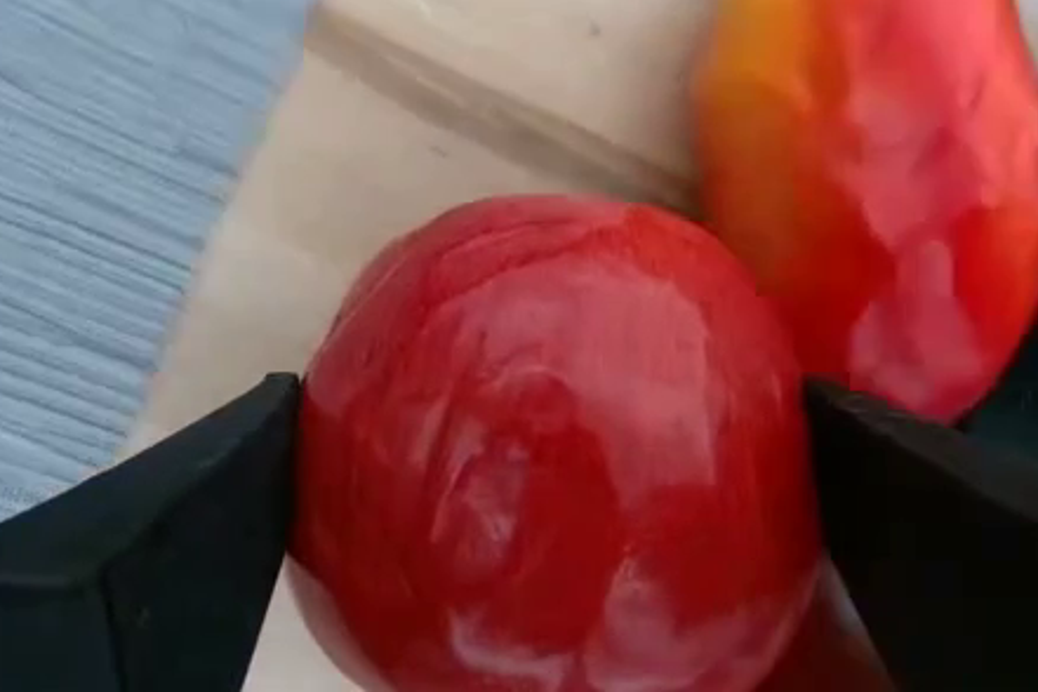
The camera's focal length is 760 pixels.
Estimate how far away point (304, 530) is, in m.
0.092
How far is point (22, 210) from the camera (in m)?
0.149
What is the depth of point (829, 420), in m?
0.095
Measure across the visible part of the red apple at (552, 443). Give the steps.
Actual size ≈ 6.3 cm
Edges: (300, 443), (806, 443)
Size in pixels = 806 − 300 = 506 px
